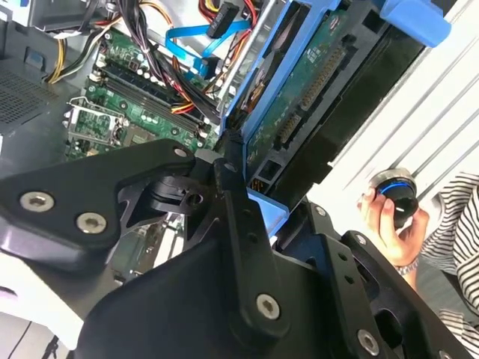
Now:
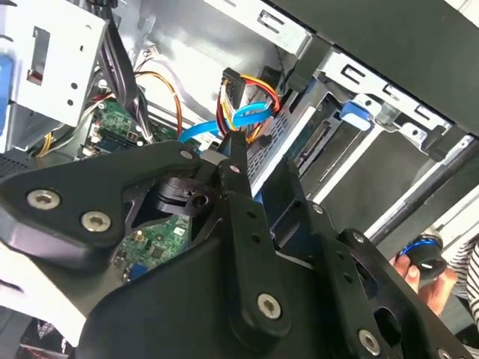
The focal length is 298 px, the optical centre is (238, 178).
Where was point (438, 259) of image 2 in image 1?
[410, 197]
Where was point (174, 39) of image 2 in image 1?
out of view
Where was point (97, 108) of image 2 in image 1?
[104, 37]
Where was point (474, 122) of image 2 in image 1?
out of view
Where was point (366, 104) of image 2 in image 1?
out of view
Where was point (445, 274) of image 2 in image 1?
[418, 214]
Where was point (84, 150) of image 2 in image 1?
[91, 76]
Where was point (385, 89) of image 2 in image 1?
out of view
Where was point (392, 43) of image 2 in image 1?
out of view
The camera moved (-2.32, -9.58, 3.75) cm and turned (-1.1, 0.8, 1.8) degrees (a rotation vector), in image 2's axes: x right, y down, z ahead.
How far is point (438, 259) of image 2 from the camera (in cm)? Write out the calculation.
Match in image 1: (410, 197)
Lens distortion: small
With the camera's turn undone = (410, 197) rotated by (1.1, -0.8, -1.8) degrees = (405, 186)
Shift in y = 186 - 259 = -73 px
Pixels from centre = 186 - 178 = 8 px
Depth = (focal length × move down - pixels from centre × move ahead) / shift = (298 × (-9.58) - 8 × 3.75) / (-73) = (-2854.84 - 30) / (-73) = -2884.84 / (-73) = 39.5 cm
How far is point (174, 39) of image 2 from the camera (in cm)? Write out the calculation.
Match in image 1: out of view, so can't triangulate
Depth ≈ 28.8 cm
